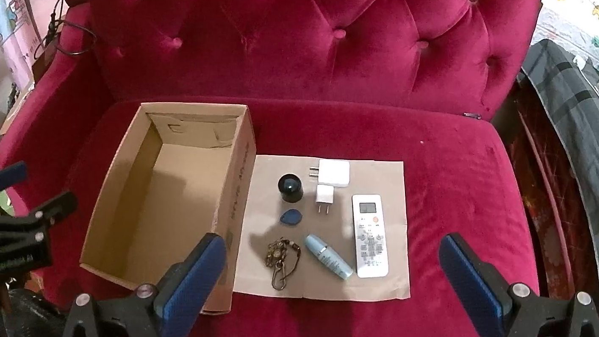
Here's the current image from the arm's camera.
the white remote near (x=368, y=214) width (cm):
5
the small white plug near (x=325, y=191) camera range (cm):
42
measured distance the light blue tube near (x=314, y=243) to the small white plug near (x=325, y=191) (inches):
3
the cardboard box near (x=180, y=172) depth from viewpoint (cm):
43
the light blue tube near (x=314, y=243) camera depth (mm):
372
